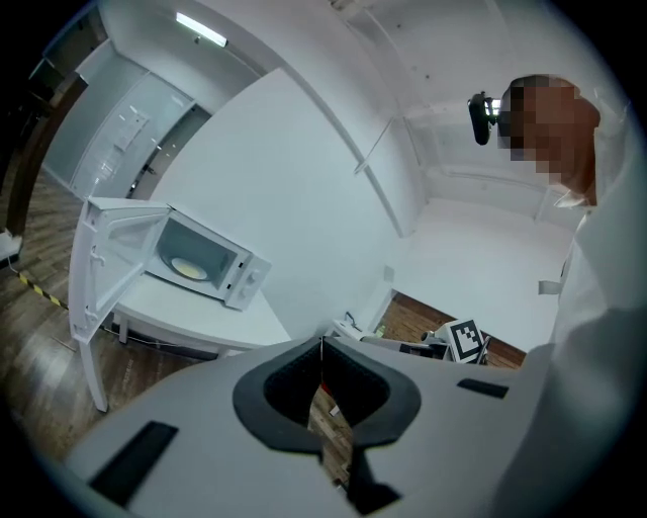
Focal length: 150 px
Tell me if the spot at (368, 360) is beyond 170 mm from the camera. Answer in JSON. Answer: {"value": false}
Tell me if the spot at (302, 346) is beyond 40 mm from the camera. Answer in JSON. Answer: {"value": true}
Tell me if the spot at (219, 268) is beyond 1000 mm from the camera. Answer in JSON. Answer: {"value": false}
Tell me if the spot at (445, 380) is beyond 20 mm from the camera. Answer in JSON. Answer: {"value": true}
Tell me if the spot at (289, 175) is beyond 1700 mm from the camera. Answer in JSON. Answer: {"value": false}
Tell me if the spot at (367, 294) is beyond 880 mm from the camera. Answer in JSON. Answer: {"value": true}
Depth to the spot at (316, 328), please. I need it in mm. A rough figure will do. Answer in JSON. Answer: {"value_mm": 1591}
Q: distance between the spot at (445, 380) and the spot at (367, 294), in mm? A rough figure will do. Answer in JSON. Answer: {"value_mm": 2058}
